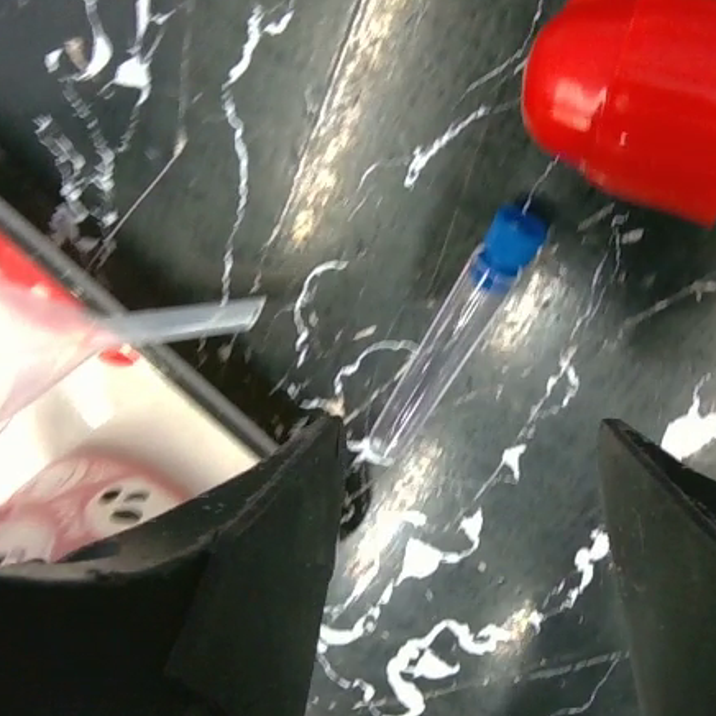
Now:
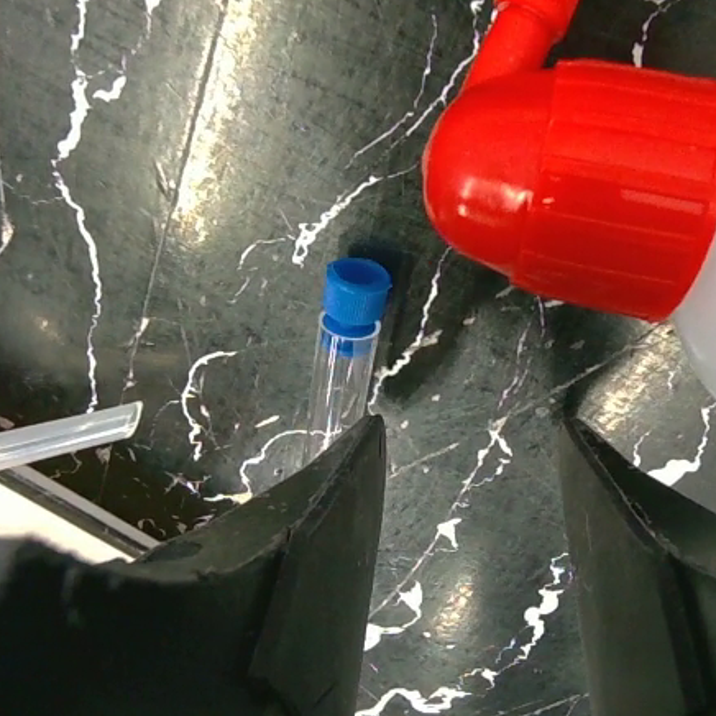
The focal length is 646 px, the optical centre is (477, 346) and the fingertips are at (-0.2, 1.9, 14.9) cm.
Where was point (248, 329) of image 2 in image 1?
[360, 244]
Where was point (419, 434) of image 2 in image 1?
[496, 356]
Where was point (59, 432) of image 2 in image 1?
[195, 318]
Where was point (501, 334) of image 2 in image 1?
[579, 265]
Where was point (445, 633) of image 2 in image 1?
[499, 568]
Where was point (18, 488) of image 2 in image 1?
[156, 365]
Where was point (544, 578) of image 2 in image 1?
[597, 520]
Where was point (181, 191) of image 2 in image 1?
[320, 115]
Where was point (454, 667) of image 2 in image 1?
[503, 606]
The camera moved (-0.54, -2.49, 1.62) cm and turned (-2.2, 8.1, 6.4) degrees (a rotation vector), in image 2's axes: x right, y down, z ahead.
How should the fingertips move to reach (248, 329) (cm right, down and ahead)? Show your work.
Match in image 1: (360, 244)
Lens distortion: small
Without the rotation = (360, 244) rotated by (2.2, -8.1, -6.4) degrees = (249, 234)
Disparity in y = 234 - 329 = -95 px
Pixels from centre = 234 - 346 = -112 px
Depth = (focal length * move down - pixels from centre * move ahead) / disparity = (646 * (-2.49) - (-112) * 1.62) / (-95) = (-1608.54 - (-181.44)) / (-95) = -1427.1 / (-95) = 15.0 cm
Right of the camera = (x - centre x) * depth / focal length = (248 - 477) * 15.0 / 646 = -5.3 cm
Down from the camera = (y - centre y) * depth / focal length = (329 - 346) * 15.0 / 646 = -0.4 cm
From the fingertips = (right, down, depth) - fingertips = (-5.3, -0.4, 15.0) - (-0.2, 1.9, 14.9) = (-5.1, -2.3, 0.1) cm
Between the fingers? no
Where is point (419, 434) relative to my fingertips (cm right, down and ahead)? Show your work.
Match in image 1: (496, 356)
Lens distortion: small
Without the rotation = (496, 356) rotated by (2.2, -8.1, -6.4) degrees = (404, 334)
Disparity in y = 334 - 434 = -100 px
Pixels from centre = 334 - 346 = -12 px
Depth = (focal length * move down - pixels from centre * move ahead) / disparity = (646 * (-2.49) - (-12) * 1.62) / (-100) = (-1608.54 - (-19.44)) / (-100) = -1589.1 / (-100) = 15.9 cm
Right of the camera = (x - centre x) * depth / focal length = (419 - 477) * 15.9 / 646 = -1.4 cm
Down from the camera = (y - centre y) * depth / focal length = (434 - 346) * 15.9 / 646 = 2.2 cm
From the fingertips = (right, down, depth) - fingertips = (-1.4, 2.2, 15.9) - (-0.2, 1.9, 14.9) = (-1.2, 0.3, 1.0) cm
Between the fingers? yes
